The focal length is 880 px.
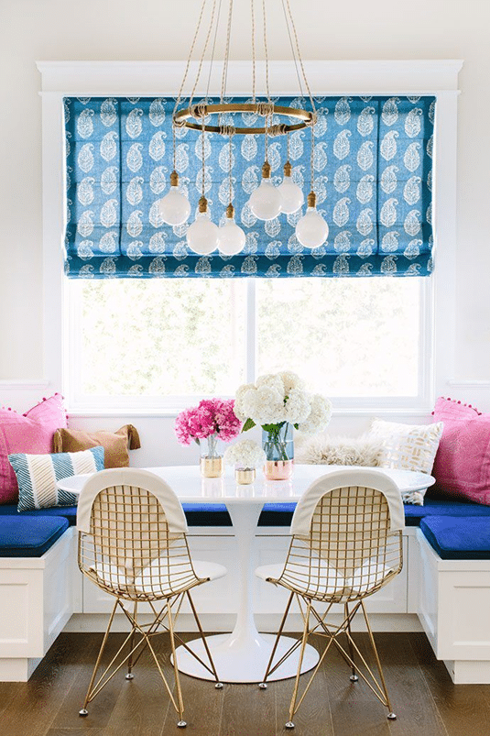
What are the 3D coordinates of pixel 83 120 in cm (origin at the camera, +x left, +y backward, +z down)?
(88, -479, -135)

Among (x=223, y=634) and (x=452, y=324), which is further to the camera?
(x=452, y=324)

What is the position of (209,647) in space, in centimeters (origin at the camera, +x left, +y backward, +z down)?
(15, -364, 116)

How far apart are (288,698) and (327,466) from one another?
42.3 inches

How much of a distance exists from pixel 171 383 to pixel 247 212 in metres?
1.04

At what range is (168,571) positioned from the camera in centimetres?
316

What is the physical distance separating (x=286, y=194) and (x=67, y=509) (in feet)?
5.82

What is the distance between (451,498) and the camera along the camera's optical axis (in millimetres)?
4285

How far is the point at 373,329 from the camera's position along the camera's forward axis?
491cm

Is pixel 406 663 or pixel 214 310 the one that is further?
pixel 214 310

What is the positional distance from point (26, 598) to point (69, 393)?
165cm

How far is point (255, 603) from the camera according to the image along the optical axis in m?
3.95

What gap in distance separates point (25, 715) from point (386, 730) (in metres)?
1.27

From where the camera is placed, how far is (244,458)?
3.49 m

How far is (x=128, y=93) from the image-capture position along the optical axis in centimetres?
478

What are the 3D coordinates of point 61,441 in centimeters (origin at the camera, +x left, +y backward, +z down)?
(94, -451, 38)

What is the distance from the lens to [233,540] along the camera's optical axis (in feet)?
13.1

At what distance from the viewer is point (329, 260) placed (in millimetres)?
4766

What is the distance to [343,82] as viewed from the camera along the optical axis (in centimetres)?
475

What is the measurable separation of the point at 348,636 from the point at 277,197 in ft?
5.50
